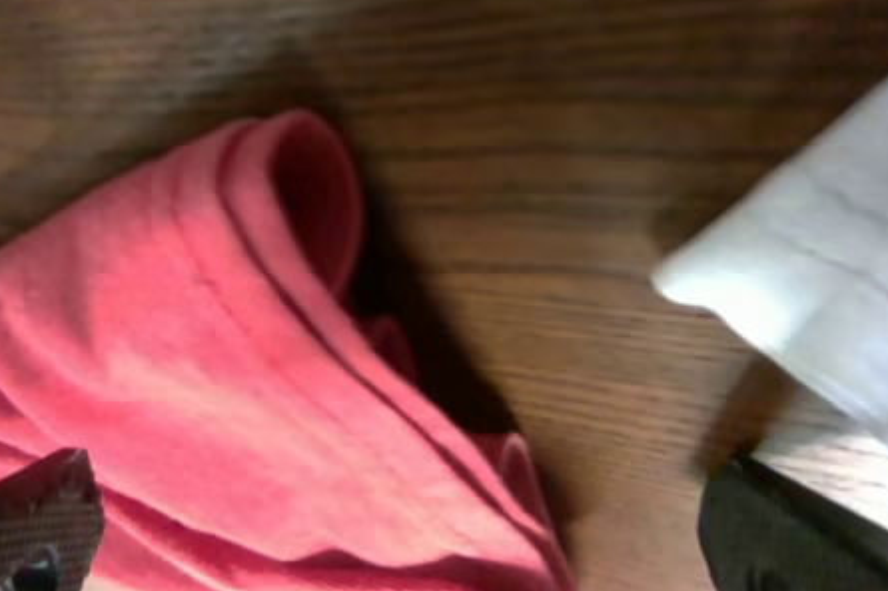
### Estimate the left/right move needed to align the gripper with the red fabric @ (148, 338).
A. 4.0 cm left
B. 4.0 cm right
A

### Estimate the left/right move needed to align the gripper with the white cloth @ (871, 268).
A. 5.0 cm right
B. 5.0 cm left
A

### Do the fingers need to come up or go down in the wrist cam's view to aim at the red fabric @ (148, 338)?
A. down
B. up
B

